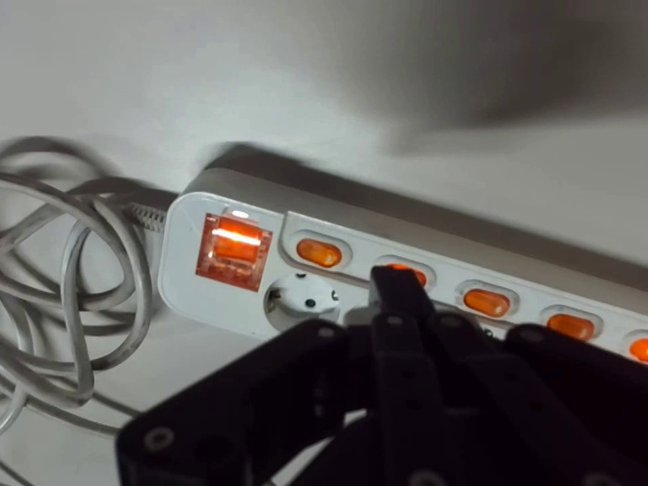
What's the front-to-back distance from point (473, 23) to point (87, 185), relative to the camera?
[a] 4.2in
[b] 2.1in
b
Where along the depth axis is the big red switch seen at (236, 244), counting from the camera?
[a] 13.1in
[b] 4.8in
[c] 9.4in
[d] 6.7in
c
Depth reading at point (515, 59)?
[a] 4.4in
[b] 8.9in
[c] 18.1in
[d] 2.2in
b
